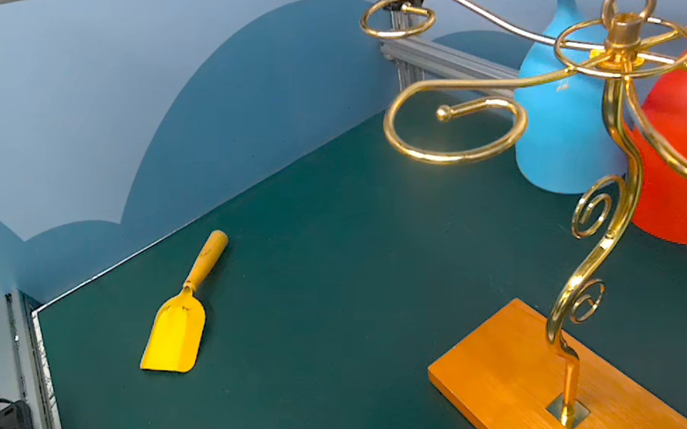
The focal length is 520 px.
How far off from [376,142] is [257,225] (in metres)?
0.245

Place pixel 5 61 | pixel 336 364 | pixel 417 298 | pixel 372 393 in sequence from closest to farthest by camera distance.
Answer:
pixel 372 393
pixel 336 364
pixel 417 298
pixel 5 61

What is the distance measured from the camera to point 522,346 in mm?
500

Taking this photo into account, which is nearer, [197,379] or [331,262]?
[197,379]

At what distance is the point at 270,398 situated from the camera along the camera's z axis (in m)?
0.528

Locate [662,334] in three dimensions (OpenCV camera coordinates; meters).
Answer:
(0.299, 0.108, 0.499)

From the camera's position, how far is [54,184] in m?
0.720

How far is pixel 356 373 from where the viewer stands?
53.0cm

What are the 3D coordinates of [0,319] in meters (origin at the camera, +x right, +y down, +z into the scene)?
(-0.488, 0.140, 0.701)

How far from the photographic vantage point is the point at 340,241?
2.281 ft

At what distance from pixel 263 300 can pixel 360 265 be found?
0.129m

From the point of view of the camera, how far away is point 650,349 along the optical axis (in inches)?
19.27

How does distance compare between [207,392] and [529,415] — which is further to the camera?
[207,392]

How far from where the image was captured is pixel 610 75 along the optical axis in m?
0.251

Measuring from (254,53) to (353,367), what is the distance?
0.494 meters

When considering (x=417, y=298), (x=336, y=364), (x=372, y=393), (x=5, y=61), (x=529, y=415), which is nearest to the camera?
(x=529, y=415)

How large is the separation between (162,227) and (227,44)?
290 mm

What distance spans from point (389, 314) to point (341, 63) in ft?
1.572

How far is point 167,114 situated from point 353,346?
0.443 metres

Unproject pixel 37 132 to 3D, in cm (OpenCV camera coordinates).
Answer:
(-41.4, -10.1, 68.3)

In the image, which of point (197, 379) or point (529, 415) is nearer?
point (529, 415)

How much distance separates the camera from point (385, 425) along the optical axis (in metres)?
0.480

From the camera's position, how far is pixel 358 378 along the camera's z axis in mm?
525
